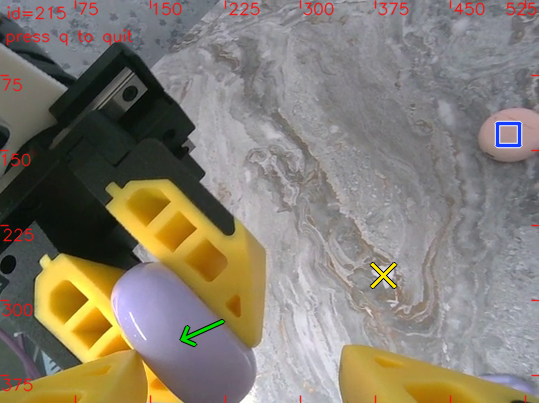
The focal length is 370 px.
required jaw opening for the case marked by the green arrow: 19 mm
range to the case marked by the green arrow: 85 mm
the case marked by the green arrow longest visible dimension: 43 mm
